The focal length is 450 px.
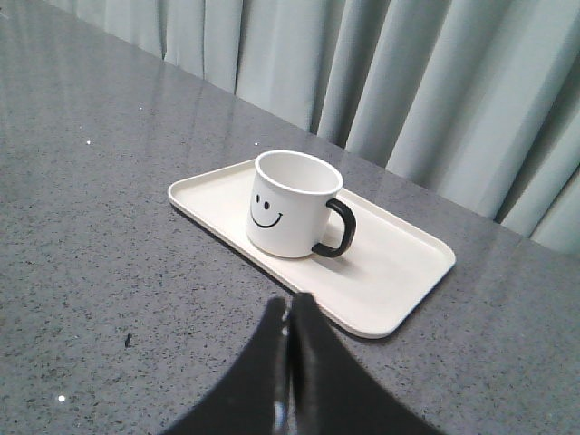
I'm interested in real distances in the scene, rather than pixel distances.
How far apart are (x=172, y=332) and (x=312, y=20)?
57.3 cm

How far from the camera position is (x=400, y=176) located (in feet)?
2.412

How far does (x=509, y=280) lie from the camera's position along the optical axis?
535 millimetres

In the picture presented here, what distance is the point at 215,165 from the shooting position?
632 mm

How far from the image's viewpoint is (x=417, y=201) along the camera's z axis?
0.667 m

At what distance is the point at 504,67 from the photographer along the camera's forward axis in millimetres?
610

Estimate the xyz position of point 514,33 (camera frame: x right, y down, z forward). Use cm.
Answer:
(30.0, -22.8, 59.4)

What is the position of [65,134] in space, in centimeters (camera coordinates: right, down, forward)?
(-30.4, -9.9, 61.7)

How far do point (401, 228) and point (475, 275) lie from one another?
0.102m

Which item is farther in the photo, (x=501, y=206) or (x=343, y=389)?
(x=501, y=206)

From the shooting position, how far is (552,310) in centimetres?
50.2

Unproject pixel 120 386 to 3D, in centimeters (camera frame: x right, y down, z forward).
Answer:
(-11.6, 12.6, 31.5)

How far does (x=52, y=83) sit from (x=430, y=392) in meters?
0.738

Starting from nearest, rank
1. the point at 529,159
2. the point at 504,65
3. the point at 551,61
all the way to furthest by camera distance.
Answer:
the point at 551,61 → the point at 504,65 → the point at 529,159

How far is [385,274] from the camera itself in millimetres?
489

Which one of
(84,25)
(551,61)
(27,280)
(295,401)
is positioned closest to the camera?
(295,401)

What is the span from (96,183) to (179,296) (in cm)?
21.1

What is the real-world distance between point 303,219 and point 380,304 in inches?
4.46

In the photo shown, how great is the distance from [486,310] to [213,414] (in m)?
0.472

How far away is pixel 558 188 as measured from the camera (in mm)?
604

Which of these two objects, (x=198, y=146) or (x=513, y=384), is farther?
(x=198, y=146)

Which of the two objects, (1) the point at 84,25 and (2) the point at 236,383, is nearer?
(2) the point at 236,383

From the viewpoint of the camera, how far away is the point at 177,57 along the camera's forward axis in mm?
970
